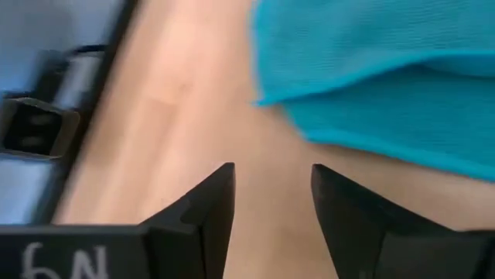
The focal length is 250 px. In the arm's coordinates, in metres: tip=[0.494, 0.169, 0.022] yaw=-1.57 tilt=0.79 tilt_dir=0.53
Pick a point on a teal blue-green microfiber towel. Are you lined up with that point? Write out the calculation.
Teal blue-green microfiber towel: pixel (375, 67)
Where the gripper would land if it went straight down: (291, 188)
Error right in the picture ≈ 0.047 m
Error up in the picture ≈ 0.050 m
Picture right, in the arm's axes = (cos(yaw), sin(yaw)) = (cos(-1.57), sin(-1.57)) = (0.001, -1.000)
Picture up, in the arm's axes = (-sin(yaw), cos(yaw)) = (1.000, 0.001)
Move = error right × picture right + error up × picture up = 0.047 × (0.001, -1.000) + 0.050 × (1.000, 0.001) = (0.050, -0.047) m
New position = tip + move = (0.494, 0.169) + (0.050, -0.047) = (0.544, 0.122) m
Distance to move = √(0.050² + (-0.047)²) = 0.069 m
Lined up (within 0.02 m)? 0.069 ≥ 0.02, so no
